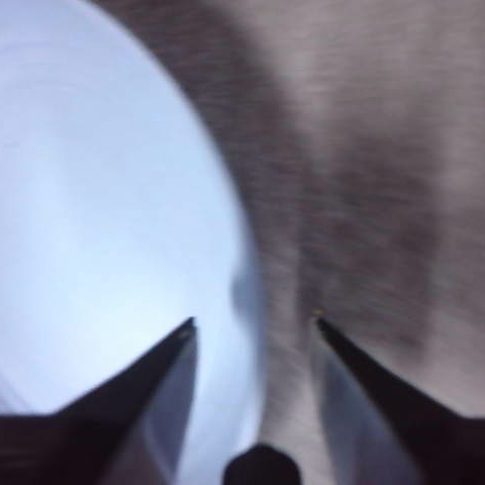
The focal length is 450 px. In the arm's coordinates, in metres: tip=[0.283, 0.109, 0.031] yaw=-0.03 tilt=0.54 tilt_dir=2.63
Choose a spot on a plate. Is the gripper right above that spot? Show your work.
Plate: at (44, 221)
Spot straight below the gripper: (291, 326)
Error right in the image: about -0.102 m
Error up in the image: about 0.028 m
Image right, in the arm's axes = (cos(yaw), sin(yaw)) = (cos(-0.03), sin(-0.03)) = (1.000, -0.030)
Image up, in the arm's axes = (-sin(yaw), cos(yaw)) = (0.030, 1.000)
Move = error right * image right + error up * image up = -0.102 * (1.000, -0.030) + 0.028 * (0.030, 1.000) = (-0.101, 0.031) m
Goal = tip + move = (0.283, 0.109) + (-0.101, 0.031) = (0.182, 0.140) m
Distance to move = sqrt((-0.101)^2 + 0.031^2) = 0.106 m
Lined up (within 0.02 m)? 0.106 >= 0.02, so no
